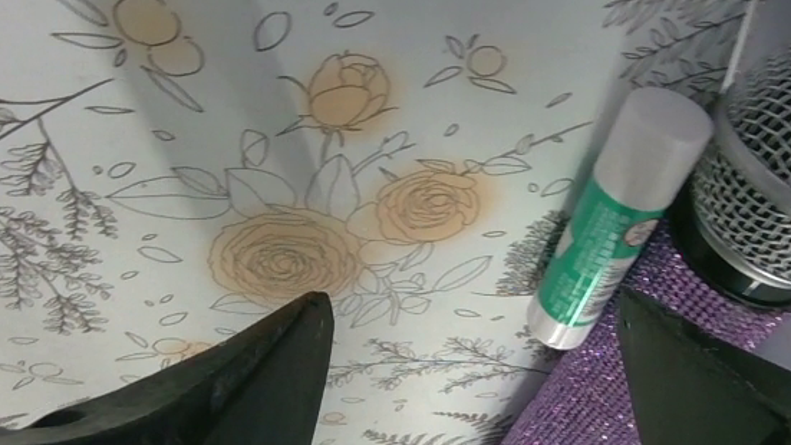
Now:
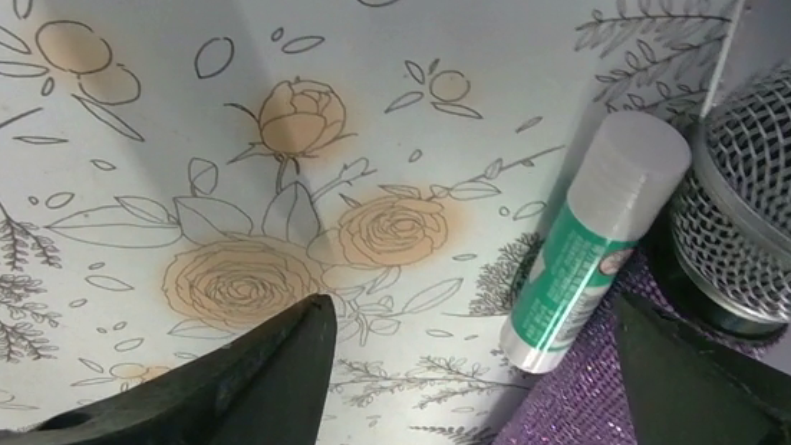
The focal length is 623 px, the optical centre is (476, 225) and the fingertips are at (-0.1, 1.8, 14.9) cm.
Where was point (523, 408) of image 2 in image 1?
[542, 393]
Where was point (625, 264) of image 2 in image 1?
[650, 236]
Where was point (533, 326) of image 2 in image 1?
[559, 300]
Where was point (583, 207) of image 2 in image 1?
[610, 179]
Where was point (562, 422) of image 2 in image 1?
[581, 408]
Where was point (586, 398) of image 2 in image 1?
[605, 382]
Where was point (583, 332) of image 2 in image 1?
[607, 307]
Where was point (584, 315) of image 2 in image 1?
[610, 288]
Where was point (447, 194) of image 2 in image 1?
[480, 169]
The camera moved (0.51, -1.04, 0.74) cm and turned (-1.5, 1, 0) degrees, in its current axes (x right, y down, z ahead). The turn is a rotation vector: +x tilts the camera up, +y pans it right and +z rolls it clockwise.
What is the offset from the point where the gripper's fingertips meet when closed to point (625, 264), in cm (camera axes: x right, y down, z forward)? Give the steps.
In image 1: (650, 236)
Lens distortion: small
Corrected for the turn = (650, 236) rotated by (1.5, -1, 0) degrees = (638, 220)
Shift in y = 220 - 264 = -44 px
Pixels from centre = 220 - 225 = -5 px
Depth = (focal length × move down - pixels from centre × move ahead) / shift = (623 × (-1.04) - (-5) × 0.74) / (-44) = (-647.92 - (-3.7)) / (-44) = -644.22 / (-44) = 14.6 cm
Right of the camera = (x - centre x) × depth / focal length = (625 - 476) × 14.6 / 623 = 3.5 cm
Down from the camera = (y - centre y) × depth / focal length = (264 - 225) × 14.6 / 623 = 0.9 cm
Offset = (right, down, depth) - fingertips = (3.5, 0.9, 14.6) - (-0.1, 1.8, 14.9) = (3.6, -0.9, -0.3) cm
Would the fingertips close on that exact spot? maybe
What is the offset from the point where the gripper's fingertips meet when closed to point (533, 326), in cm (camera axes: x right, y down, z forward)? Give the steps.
In image 1: (559, 300)
Lens distortion: small
Corrected for the turn = (559, 300) rotated by (1.5, -1, 0) degrees = (548, 283)
Shift in y = 283 - 326 = -43 px
Pixels from centre = 283 - 225 = 58 px
Depth = (focal length × move down - pixels from centre × move ahead) / shift = (623 × (-1.04) - 58 × 0.74) / (-43) = (-647.92 - 42.92) / (-43) = -690.84 / (-43) = 16.1 cm
Right of the camera = (x - centre x) × depth / focal length = (533 - 476) × 16.1 / 623 = 1.5 cm
Down from the camera = (y - centre y) × depth / focal length = (326 - 225) × 16.1 / 623 = 2.6 cm
Offset = (right, down, depth) - fingertips = (1.5, 2.6, 16.1) - (-0.1, 1.8, 14.9) = (1.6, 0.8, 1.2) cm
Would the fingertips close on that exact spot? maybe
